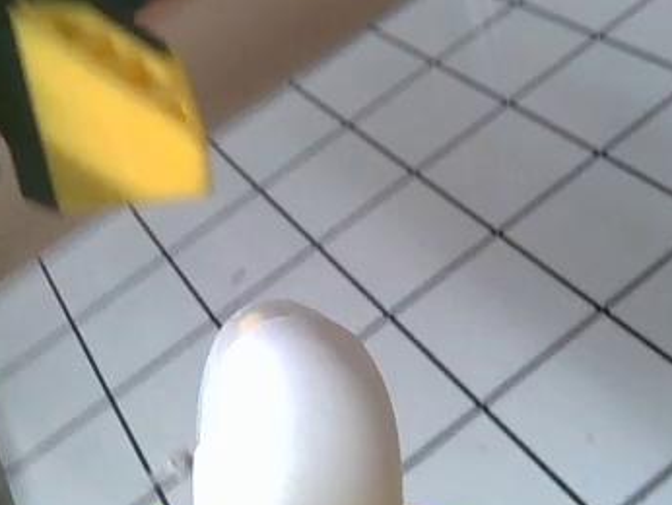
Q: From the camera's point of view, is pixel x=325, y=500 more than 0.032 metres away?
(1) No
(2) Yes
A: 2
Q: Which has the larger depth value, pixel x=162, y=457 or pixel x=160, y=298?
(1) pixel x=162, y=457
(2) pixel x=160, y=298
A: 2
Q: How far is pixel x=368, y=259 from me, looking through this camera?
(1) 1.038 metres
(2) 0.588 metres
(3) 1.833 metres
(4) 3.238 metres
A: 2
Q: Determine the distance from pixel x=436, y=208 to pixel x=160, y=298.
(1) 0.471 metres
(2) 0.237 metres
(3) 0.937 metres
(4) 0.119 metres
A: 2
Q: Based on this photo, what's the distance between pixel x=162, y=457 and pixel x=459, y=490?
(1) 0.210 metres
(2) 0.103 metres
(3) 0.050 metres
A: 1
